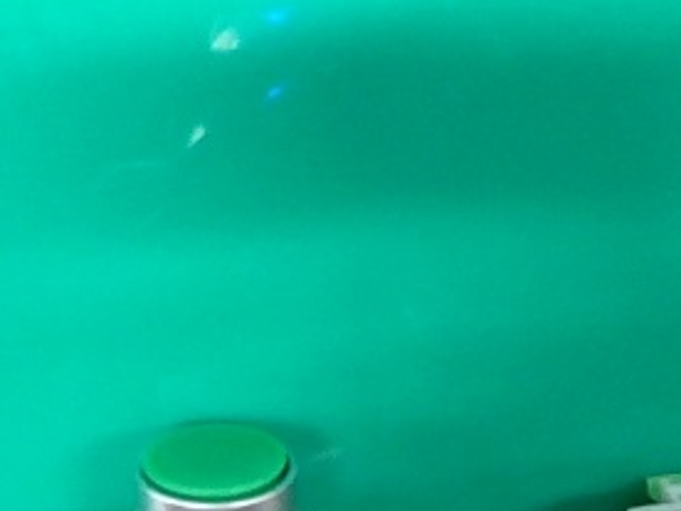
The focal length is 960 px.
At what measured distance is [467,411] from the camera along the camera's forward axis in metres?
0.166

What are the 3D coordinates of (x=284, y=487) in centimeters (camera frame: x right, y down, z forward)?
(-0.9, 3.7, 15.0)

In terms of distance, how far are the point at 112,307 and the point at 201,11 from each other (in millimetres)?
50

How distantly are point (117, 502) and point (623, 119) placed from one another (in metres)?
0.108

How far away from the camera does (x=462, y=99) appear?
151 mm

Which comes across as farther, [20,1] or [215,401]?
[215,401]

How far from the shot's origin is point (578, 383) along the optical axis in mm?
166

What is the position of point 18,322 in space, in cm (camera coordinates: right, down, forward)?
(-5.5, 1.1, 15.8)

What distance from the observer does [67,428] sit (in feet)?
0.539

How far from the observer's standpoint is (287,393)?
6.46 inches

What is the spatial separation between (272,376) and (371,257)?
2.7 centimetres

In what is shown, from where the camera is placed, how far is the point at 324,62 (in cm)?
14.8

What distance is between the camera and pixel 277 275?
158 millimetres

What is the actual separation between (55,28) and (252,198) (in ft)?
0.130

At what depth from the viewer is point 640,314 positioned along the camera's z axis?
6.40 inches

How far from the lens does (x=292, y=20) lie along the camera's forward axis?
5.77 inches

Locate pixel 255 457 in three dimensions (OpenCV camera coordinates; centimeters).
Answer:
(-1.4, 3.3, 15.4)

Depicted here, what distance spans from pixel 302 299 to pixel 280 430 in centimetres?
2.5

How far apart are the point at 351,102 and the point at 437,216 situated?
0.075 ft

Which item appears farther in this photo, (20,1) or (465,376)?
(465,376)
